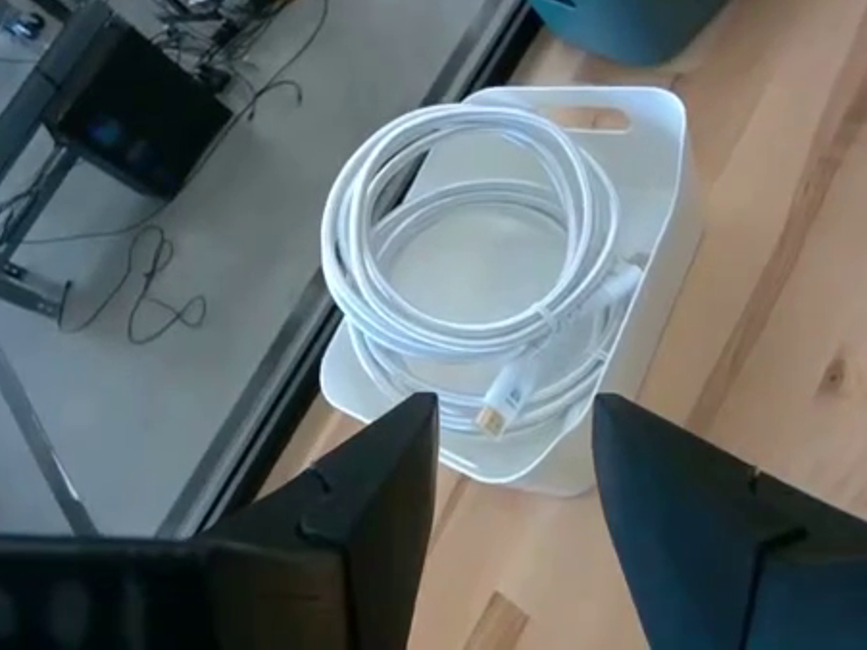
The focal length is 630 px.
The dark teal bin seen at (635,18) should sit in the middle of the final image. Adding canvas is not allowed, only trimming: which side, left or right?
left

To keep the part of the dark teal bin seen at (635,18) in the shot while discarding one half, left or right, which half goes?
left

